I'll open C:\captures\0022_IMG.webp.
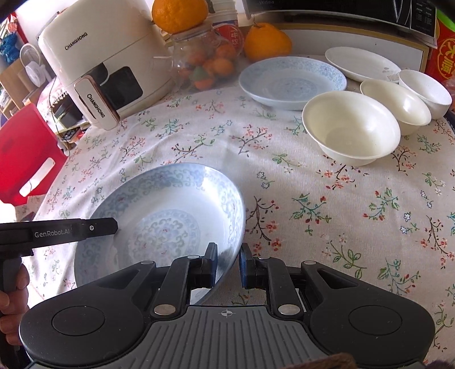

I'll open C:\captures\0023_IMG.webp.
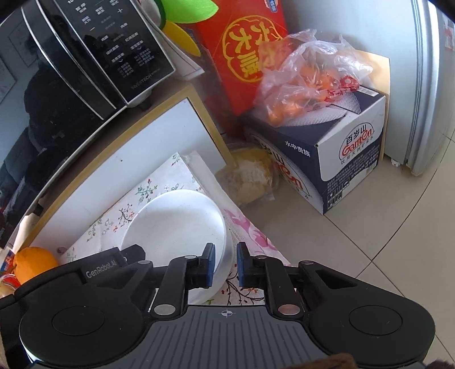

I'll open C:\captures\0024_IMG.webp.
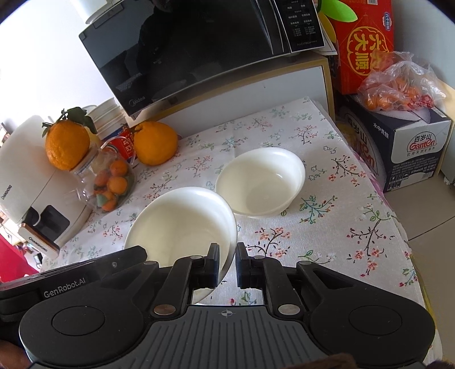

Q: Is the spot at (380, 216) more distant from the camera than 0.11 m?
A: yes
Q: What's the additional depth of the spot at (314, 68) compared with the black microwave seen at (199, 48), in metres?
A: 0.063 m
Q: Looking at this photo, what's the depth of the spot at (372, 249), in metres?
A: 0.189 m
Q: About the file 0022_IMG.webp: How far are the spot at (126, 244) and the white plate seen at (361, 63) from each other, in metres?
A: 0.559 m
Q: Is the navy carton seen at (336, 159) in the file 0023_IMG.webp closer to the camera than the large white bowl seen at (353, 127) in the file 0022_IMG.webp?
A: no
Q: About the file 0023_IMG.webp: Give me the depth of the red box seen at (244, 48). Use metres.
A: 0.385 m
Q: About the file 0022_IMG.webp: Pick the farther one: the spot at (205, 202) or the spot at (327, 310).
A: the spot at (205, 202)
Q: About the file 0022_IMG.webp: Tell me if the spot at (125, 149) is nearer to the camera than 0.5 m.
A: yes
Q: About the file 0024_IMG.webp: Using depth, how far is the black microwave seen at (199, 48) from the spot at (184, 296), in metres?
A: 0.419 m
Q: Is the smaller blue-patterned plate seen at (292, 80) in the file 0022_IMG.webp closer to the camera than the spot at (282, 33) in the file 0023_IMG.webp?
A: yes
